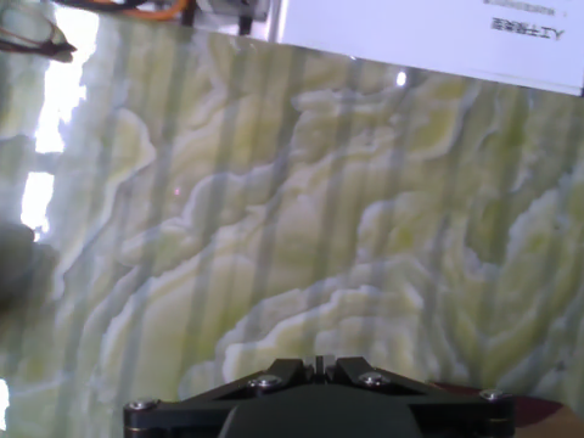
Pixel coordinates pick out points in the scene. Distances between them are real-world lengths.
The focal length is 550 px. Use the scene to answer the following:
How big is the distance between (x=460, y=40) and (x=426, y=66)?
0.029 meters

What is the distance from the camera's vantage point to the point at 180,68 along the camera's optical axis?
381 mm

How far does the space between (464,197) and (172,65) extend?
0.720 ft

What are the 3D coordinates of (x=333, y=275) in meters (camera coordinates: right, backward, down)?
(0.029, -0.378, 0.039)

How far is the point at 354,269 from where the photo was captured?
14.86 inches

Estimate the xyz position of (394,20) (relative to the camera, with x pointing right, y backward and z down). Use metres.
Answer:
(0.070, -0.372, -0.136)

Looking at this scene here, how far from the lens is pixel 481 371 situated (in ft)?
1.227

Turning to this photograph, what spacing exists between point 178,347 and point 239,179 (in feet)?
0.402

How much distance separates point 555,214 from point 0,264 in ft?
1.248

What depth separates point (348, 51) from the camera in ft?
1.229

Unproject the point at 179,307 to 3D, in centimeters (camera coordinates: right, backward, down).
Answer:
(-7.7, -38.4, 6.0)

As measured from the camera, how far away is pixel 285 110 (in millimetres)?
378

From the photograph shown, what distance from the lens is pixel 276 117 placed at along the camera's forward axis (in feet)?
1.241

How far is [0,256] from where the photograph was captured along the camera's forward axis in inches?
15.33

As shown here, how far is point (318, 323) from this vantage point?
0.380 meters

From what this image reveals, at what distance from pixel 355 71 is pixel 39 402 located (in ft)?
1.025

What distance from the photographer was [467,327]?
1.226 ft

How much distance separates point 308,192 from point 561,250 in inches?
7.06
